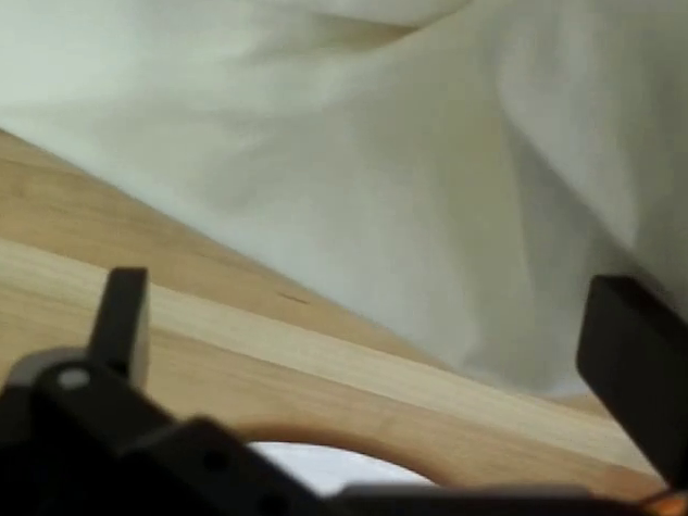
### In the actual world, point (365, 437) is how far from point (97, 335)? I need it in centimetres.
28.5 cm or so.

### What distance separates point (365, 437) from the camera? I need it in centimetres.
39.5 cm.

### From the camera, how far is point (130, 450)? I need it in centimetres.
Estimated at 9.1 cm.

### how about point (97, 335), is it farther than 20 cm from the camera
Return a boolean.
false

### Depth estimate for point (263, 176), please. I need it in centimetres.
About 25.5 cm from the camera.

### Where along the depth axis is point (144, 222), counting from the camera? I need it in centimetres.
Around 31.3 cm.

